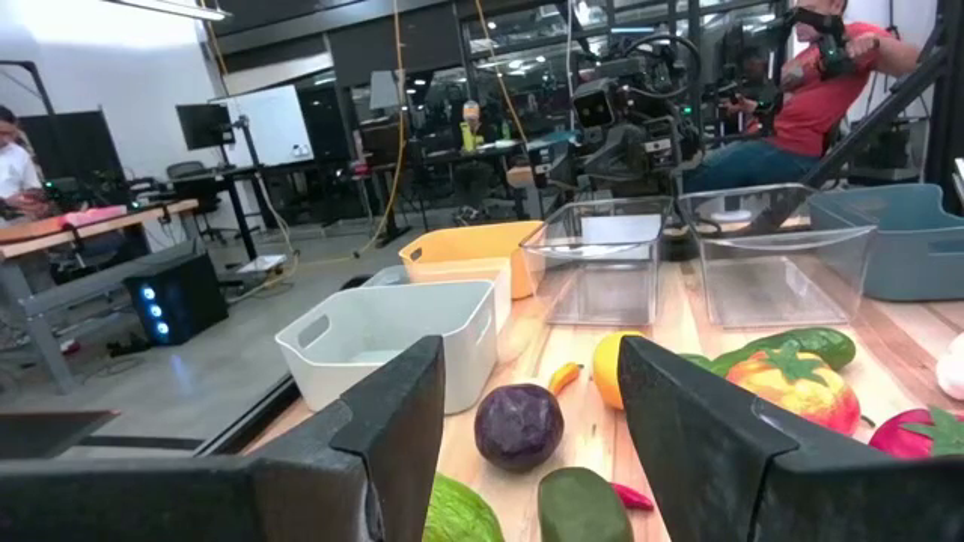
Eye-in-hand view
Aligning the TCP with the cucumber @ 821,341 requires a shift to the right.
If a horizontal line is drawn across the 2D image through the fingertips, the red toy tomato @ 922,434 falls below it.
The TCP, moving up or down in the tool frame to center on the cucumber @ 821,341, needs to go 129 millimeters down.
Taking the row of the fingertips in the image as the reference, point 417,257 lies above it.
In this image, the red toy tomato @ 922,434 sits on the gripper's right.
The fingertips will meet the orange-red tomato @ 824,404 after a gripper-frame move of 195 millimeters to the right, 118 millimeters down and 154 millimeters forward.
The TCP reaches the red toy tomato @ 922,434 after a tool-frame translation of 210 millimeters to the right, 103 millimeters down and 106 millimeters forward.
